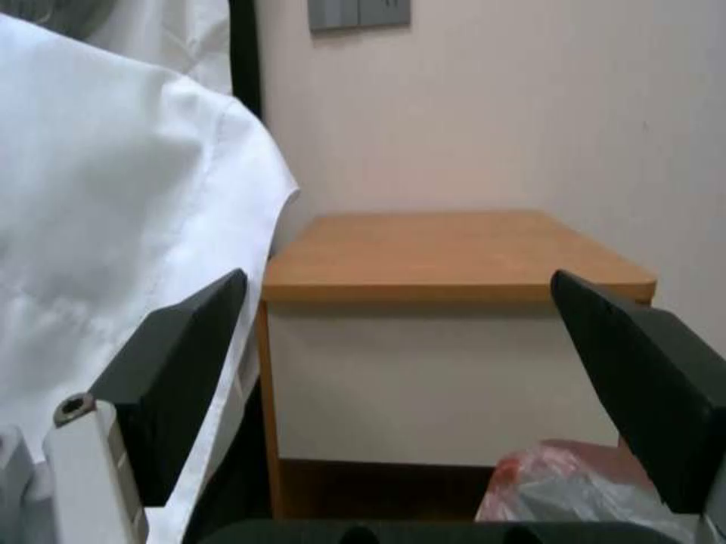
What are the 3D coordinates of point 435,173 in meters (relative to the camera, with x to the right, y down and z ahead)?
(0.132, -0.136, 0.676)

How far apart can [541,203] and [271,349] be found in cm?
51.8

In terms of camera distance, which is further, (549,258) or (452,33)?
(452,33)

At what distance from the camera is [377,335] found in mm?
381

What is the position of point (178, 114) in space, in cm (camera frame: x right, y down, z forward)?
(-6.7, -4.3, 13.4)

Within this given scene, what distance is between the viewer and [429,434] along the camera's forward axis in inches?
15.79

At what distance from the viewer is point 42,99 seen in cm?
11.6

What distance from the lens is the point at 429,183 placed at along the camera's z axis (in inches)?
26.84

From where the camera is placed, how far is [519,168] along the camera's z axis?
0.657 meters

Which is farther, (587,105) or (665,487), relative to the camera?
(587,105)

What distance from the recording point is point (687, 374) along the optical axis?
7.3cm

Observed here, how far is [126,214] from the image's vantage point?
0.123 m

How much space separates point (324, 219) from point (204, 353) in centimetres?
59.5

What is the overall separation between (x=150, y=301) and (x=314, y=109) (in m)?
0.605

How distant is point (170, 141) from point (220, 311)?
0.195 feet

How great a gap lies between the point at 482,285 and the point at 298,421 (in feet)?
0.757

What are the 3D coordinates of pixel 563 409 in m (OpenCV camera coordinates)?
(0.208, 0.107, 0.381)

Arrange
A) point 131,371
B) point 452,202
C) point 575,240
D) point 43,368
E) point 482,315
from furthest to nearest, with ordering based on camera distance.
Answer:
point 452,202 > point 575,240 > point 482,315 > point 43,368 > point 131,371

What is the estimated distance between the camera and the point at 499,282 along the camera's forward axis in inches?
13.39

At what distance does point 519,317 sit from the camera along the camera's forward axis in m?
0.361

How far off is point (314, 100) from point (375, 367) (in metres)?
0.436

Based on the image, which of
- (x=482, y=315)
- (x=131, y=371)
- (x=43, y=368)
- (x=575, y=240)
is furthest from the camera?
(x=575, y=240)

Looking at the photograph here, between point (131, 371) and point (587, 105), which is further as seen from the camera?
point (587, 105)
